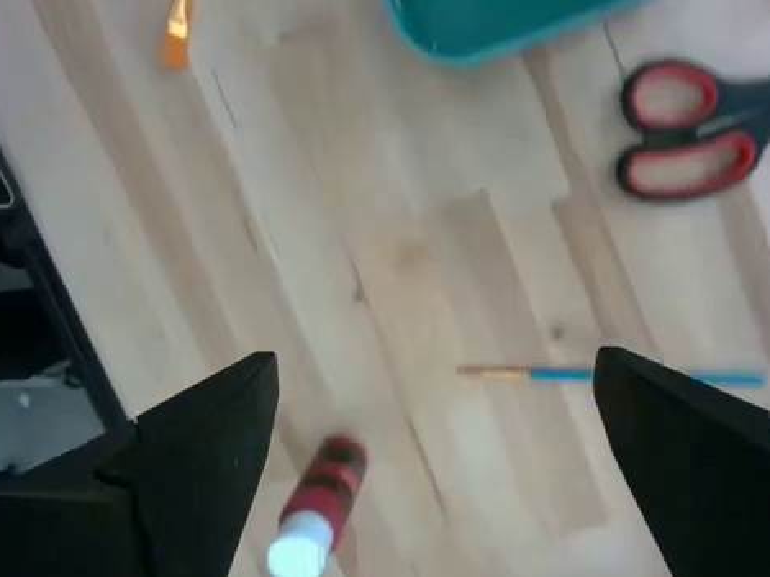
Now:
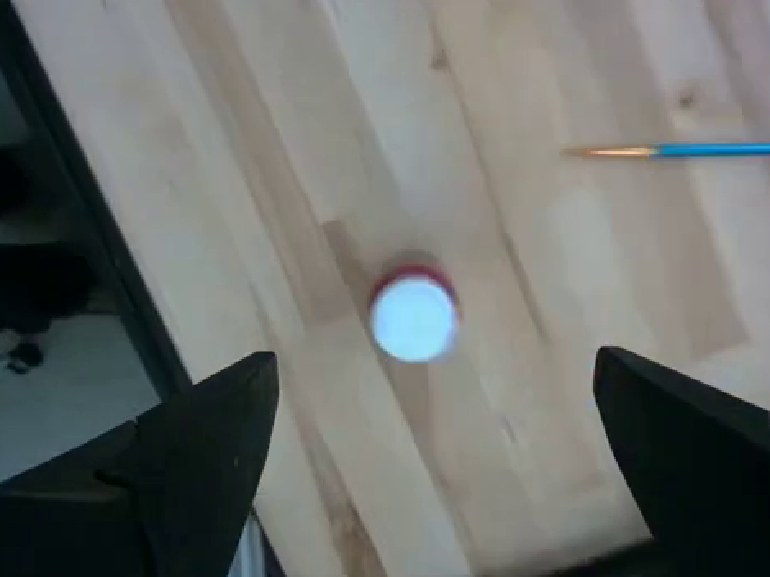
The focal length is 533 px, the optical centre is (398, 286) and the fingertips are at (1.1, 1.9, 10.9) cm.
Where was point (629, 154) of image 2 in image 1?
[511, 375]
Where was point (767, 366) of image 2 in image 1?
[620, 548]
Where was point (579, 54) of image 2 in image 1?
[471, 295]
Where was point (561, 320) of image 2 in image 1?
[456, 496]
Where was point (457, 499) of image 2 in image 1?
out of view
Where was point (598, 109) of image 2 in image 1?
[487, 337]
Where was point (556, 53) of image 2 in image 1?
[453, 293]
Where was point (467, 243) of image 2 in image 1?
[381, 431]
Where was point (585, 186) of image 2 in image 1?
[476, 395]
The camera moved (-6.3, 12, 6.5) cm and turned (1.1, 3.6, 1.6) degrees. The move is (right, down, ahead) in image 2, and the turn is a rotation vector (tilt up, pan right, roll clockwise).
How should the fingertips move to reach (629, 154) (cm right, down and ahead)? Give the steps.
In image 1: (511, 375)
Lens distortion: small
Without the rotation = (511, 375) rotated by (-1.1, -3.6, -1.6) degrees = (479, 382)
Parallax in y = 382 - 154 = 228 px
Pixels from centre = 382 - 286 = 96 px
Depth = (focal length * move down - pixels from centre * move ahead) / parallax = (533 * 12 - 96 * 6.5) / 228 = (6396 - 624) / 228 = 5772 / 228 = 25.3 cm
Right of the camera = (x - centre x) * depth / focal length = (629 - 398) * 25.3 / 533 = 11.0 cm
Down from the camera = (y - centre y) * depth / focal length = (154 - 286) * 25.3 / 533 = -6.3 cm
From the fingertips = (right, down, depth) - fingertips = (11.0, -6.3, 25.3) - (1.1, 1.9, 10.9) = (9.9, -8.2, 14.4) cm
Between the fingers? no
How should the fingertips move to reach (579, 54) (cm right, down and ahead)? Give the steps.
In image 1: (471, 295)
Lens distortion: small
Without the rotation = (471, 295) rotated by (-1.1, -3.6, -1.6) degrees = (438, 304)
Parallax in y = 304 - 54 = 250 px
Pixels from centre = 304 - 286 = 18 px
Depth = (focal length * move down - pixels from centre * move ahead) / parallax = (533 * 12 - 18 * 6.5) / 250 = (6396 - 117) / 250 = 6279 / 250 = 25.1 cm
Right of the camera = (x - centre x) * depth / focal length = (579 - 398) * 25.1 / 533 = 8.5 cm
Down from the camera = (y - centre y) * depth / focal length = (54 - 286) * 25.1 / 533 = -10.9 cm
From the fingertips = (right, down, depth) - fingertips = (8.5, -10.9, 25.1) - (1.1, 1.9, 10.9) = (7.4, -12.8, 14.2) cm
Between the fingers? no
